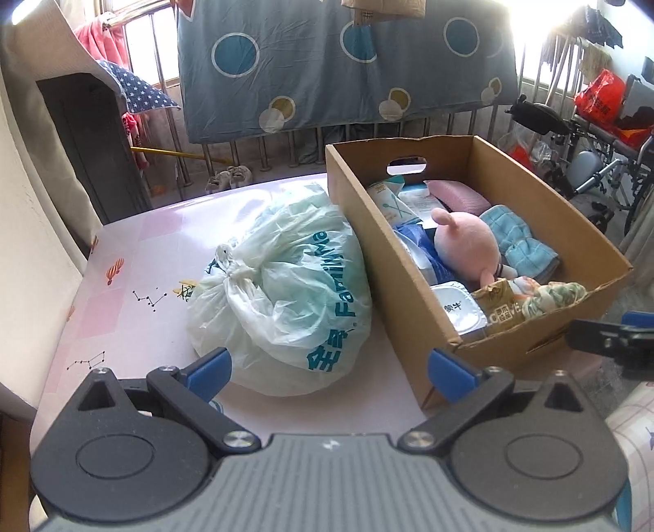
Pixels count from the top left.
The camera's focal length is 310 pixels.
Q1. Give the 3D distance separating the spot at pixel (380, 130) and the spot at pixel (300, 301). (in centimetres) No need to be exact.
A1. 145 centimetres.

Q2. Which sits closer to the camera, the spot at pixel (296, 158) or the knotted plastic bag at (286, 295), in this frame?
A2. The knotted plastic bag at (286, 295).

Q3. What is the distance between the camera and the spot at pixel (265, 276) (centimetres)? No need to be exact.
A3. 31 centimetres.

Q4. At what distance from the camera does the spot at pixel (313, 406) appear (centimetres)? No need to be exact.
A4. 28 centimetres.

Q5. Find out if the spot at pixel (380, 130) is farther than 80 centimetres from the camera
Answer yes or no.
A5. Yes.

